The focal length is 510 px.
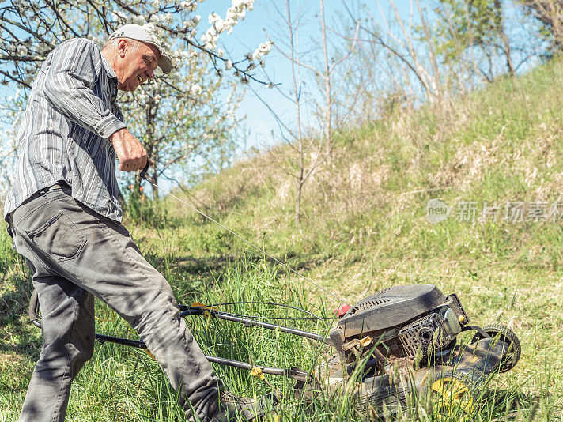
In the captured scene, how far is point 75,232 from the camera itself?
217 cm

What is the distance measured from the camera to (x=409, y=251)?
5.78 metres

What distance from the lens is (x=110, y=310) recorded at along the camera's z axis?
4.20 metres

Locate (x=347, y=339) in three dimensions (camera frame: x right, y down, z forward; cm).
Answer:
(32, 62, 245)

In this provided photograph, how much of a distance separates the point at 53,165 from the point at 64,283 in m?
0.57

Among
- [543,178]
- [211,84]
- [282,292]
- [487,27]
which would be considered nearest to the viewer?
[282,292]

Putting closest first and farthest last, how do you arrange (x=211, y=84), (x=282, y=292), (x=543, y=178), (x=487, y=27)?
1. (x=282, y=292)
2. (x=543, y=178)
3. (x=211, y=84)
4. (x=487, y=27)

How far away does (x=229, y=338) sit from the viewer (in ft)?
10.1

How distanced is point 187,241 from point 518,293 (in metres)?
4.18

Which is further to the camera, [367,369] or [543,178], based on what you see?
[543,178]

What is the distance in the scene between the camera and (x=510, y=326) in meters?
4.00

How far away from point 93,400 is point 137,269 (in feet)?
3.79

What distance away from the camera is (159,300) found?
86.1 inches

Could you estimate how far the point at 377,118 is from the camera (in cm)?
875

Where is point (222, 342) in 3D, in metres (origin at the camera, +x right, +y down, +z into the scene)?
(-0.36, 0.80, 3.08)

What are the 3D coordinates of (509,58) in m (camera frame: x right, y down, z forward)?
(3.91, -2.62, 8.64)

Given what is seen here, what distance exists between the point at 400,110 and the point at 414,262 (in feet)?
12.7

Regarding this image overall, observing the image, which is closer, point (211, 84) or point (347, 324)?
point (347, 324)

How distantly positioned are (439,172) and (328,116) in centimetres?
170

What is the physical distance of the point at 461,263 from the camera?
5.48 meters

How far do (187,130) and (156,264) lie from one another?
4204 mm

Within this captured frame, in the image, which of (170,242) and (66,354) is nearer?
(66,354)

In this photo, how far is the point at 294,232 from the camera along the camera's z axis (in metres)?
6.70
